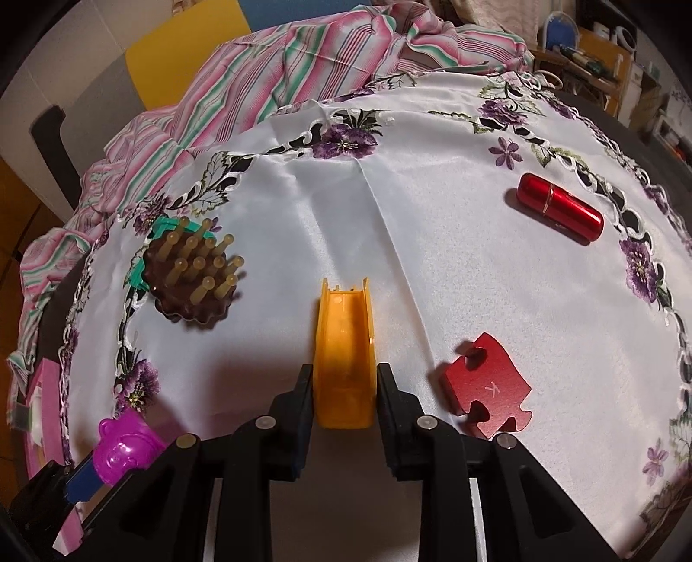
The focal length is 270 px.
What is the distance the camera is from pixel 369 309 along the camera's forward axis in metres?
0.121

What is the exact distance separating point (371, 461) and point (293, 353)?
6.6cm

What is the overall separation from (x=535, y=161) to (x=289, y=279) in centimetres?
22.0

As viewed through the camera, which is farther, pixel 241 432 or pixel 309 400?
pixel 309 400

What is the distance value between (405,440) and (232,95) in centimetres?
57.8

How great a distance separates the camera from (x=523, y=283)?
5.01 inches

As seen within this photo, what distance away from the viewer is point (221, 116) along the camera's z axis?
386 millimetres

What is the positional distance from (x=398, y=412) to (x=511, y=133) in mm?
238

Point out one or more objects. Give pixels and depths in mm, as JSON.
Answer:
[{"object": "orange clip", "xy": [344, 346], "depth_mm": 112}, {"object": "white cloth", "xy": [433, 259], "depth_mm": 143}]

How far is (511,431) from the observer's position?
0.088 metres

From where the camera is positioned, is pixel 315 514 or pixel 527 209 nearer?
pixel 315 514

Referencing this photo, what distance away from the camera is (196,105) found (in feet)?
1.226

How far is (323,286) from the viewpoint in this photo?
5.41 inches

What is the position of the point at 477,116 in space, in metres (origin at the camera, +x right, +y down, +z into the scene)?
(0.143, -0.200, 0.206)

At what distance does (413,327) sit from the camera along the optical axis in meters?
0.129

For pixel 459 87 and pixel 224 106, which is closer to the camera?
pixel 459 87

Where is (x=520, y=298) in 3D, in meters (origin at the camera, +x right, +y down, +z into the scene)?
(0.097, -0.003, 0.124)

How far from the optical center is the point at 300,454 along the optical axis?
7.0 centimetres
